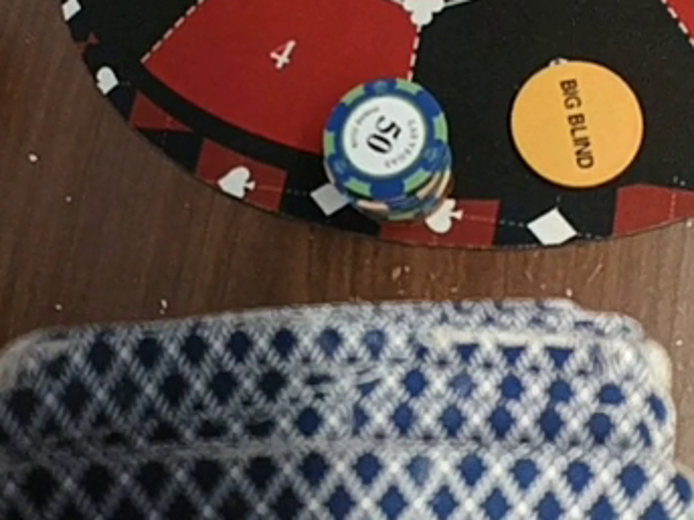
Find the depth of the point at <344, 112>. (in m)

Looks like 0.215 metres.

Compare the depth of the point at <480, 179> and the point at <320, 480>; which is closer to the camera?

The point at <320, 480> is the nearer one.

What's the z-distance of the point at <371, 292> from the camera (m)?

Looks like 0.251 metres.

Would you say the point at <57, 59> or the point at <288, 294> is farther from the camera?

The more distant is the point at <57, 59>.

What's the range from the camera to the point at <55, 116> (m)?

It's 0.313 metres away.

